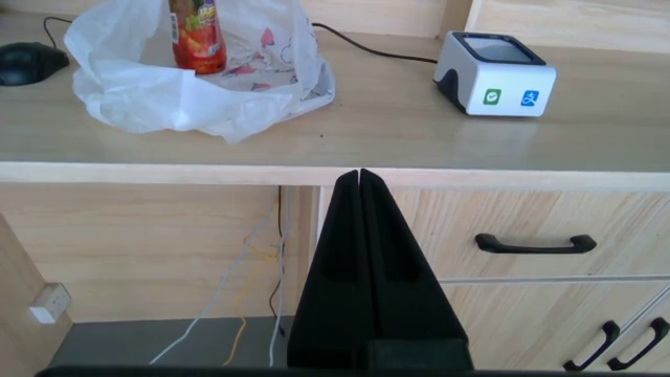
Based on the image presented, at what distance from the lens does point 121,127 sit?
0.953 feet

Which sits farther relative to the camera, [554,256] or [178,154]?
[554,256]

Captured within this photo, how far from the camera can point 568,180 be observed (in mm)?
298

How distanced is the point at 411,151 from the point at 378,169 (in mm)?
45

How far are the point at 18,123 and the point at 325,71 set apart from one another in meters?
0.293

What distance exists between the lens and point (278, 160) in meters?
0.280

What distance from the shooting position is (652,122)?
387mm

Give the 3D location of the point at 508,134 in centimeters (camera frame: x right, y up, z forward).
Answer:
(18.1, 6.2, 33.8)

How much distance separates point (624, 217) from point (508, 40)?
0.785 ft

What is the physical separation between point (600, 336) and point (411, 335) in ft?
1.907

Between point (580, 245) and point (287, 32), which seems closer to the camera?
point (580, 245)

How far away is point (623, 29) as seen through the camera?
65.3 centimetres

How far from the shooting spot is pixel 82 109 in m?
0.325

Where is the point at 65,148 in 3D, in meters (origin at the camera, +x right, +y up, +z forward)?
(-0.211, 0.038, 0.271)

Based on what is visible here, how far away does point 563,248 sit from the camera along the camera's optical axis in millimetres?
335

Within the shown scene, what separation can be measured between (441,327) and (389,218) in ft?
0.109

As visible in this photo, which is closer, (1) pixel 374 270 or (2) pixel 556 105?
(1) pixel 374 270

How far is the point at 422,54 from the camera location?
1.797 feet

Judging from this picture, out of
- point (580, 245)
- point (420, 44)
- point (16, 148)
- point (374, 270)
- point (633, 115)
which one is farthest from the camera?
point (420, 44)

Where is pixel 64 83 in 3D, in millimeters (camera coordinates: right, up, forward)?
(-291, 125, 373)

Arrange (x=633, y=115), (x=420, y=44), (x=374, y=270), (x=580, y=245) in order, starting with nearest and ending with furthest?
(x=374, y=270)
(x=580, y=245)
(x=633, y=115)
(x=420, y=44)

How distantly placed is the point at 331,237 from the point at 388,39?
0.609 m

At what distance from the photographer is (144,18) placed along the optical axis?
0.382m
